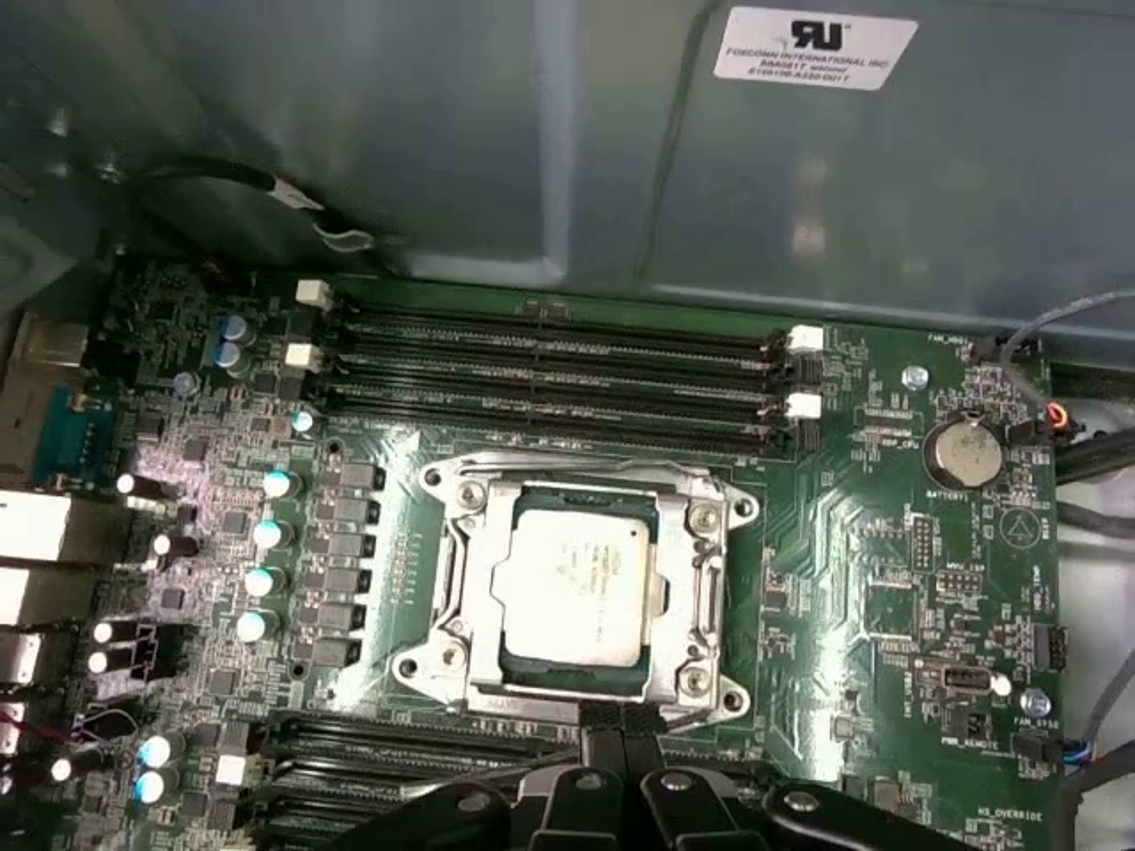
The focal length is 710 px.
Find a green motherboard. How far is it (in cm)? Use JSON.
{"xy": [887, 568], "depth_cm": 20.9}
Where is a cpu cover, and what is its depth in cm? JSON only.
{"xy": [701, 612], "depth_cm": 20.1}
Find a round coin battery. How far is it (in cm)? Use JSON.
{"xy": [967, 451], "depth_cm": 21.0}
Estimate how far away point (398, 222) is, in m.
0.203
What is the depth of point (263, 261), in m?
0.226
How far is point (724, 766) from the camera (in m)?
0.194
